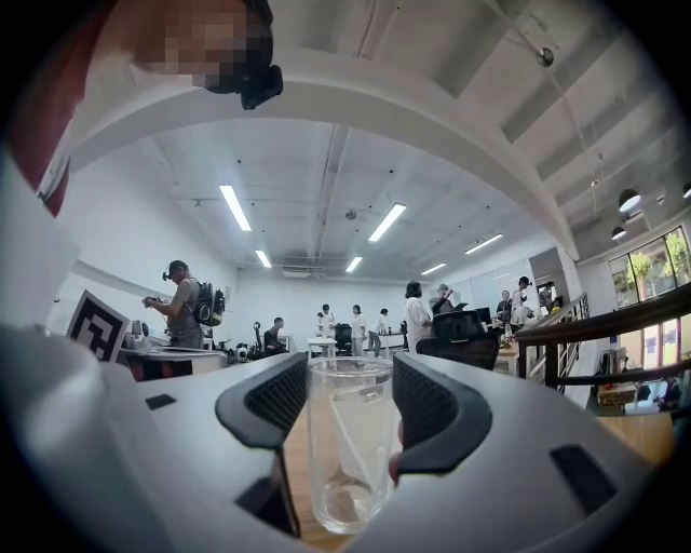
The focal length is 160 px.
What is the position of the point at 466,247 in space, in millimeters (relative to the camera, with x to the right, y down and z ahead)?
(4132, -952, 5062)

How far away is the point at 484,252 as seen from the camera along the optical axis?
439.6 cm

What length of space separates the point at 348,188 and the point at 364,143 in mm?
979

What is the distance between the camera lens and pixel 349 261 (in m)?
5.921

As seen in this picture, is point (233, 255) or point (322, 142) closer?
point (322, 142)

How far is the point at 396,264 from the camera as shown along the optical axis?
6.657 metres

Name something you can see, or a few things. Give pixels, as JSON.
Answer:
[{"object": "cup", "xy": [350, 454]}]

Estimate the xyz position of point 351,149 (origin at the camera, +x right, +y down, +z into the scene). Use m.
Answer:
(0.011, -1.943, 2.174)

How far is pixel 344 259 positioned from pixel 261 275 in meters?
3.146

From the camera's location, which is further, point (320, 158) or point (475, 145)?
point (320, 158)

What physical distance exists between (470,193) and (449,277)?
3.476m

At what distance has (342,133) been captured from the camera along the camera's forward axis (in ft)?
5.948

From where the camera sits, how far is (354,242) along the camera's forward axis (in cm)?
502.6

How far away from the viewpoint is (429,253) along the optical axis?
19.430ft

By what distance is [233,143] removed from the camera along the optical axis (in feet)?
5.392

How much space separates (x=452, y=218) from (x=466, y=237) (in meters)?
1.441

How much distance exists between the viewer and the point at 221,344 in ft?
10.468
